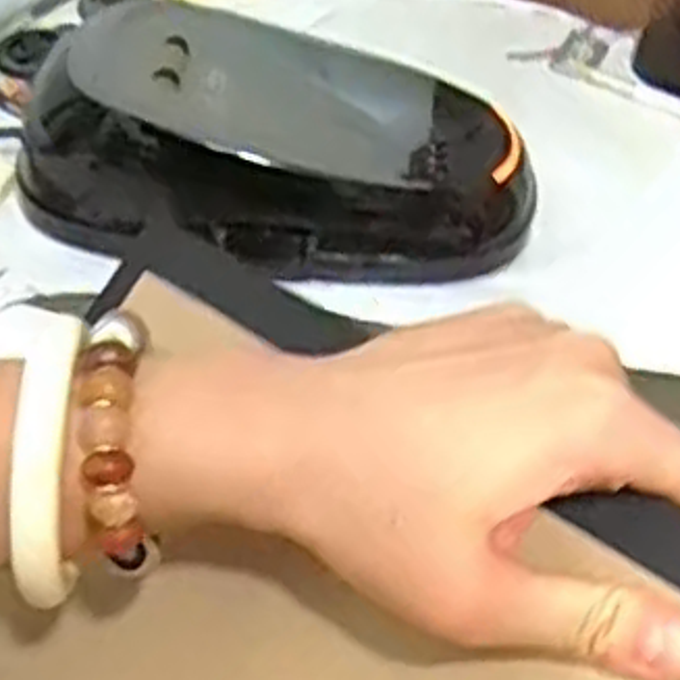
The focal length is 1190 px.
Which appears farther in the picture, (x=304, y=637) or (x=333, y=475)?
(x=304, y=637)

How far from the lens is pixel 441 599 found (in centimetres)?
27.7

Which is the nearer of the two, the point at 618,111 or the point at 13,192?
the point at 13,192

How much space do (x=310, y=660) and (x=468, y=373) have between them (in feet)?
0.32

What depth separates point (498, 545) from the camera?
0.28 metres

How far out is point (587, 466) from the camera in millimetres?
282

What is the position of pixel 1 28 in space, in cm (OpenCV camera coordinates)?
(-23.0, -20.9, 83.4)

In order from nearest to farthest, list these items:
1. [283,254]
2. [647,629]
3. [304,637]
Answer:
[647,629] → [304,637] → [283,254]

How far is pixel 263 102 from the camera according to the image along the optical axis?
719 mm

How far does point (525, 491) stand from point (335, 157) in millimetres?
470

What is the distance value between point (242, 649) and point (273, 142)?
428 mm

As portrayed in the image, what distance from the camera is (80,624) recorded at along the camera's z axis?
1.253 ft

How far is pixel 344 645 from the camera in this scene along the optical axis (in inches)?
12.62

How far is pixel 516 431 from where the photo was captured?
0.28 metres

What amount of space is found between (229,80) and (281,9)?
218 mm

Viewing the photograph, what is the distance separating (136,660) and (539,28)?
66.0 centimetres

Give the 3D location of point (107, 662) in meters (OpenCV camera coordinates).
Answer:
(-0.075, 0.103, 0.372)

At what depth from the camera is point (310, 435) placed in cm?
29.1

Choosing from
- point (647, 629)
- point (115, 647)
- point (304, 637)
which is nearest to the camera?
point (647, 629)

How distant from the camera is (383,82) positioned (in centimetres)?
75.6

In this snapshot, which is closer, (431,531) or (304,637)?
(431,531)

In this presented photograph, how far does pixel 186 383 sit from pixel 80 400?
0.088ft

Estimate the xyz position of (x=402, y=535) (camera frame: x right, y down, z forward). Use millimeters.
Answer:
(15, 47, 282)
